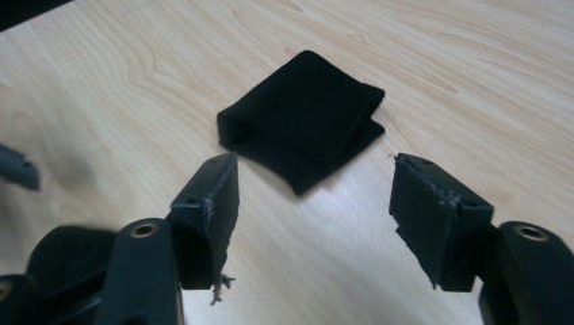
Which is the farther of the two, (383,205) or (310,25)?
(310,25)

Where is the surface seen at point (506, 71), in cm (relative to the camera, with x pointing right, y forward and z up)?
(18.6, 24.7, 7.7)

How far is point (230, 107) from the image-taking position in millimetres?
218

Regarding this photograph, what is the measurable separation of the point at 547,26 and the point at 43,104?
1.550 feet

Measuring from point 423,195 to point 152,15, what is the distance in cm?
36.0

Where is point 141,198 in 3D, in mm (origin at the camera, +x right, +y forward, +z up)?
(-103, 208, -26)

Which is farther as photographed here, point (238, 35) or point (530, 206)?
point (238, 35)

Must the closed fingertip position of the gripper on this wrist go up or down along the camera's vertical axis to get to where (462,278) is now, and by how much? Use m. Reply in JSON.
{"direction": "down", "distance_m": 0.023}

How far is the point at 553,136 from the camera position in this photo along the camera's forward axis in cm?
20.9

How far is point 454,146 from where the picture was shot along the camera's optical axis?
211mm

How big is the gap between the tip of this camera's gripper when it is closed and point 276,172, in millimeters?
99

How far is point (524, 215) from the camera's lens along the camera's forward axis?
18.1 centimetres

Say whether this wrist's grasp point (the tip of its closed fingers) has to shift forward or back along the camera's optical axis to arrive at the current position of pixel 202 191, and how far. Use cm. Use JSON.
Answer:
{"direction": "back", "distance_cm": 3.7}

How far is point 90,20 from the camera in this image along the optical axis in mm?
336

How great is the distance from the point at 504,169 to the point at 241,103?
188 mm

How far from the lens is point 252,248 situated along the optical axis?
0.602 ft

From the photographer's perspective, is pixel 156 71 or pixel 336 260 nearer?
pixel 336 260

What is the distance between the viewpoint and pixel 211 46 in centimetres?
29.3

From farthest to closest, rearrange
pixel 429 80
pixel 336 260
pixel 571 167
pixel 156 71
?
pixel 156 71 > pixel 429 80 > pixel 571 167 > pixel 336 260

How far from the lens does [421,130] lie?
22.0 centimetres

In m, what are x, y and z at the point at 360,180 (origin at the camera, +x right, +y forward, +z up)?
(0.051, 0.202, -0.013)

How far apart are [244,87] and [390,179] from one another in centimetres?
14.5

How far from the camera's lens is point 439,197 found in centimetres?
7.5

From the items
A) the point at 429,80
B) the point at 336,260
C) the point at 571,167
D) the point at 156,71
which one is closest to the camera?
the point at 336,260

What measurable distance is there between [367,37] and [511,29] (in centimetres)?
13.4

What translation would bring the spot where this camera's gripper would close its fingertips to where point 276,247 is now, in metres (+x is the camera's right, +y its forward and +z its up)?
(-0.015, 0.070, -0.046)
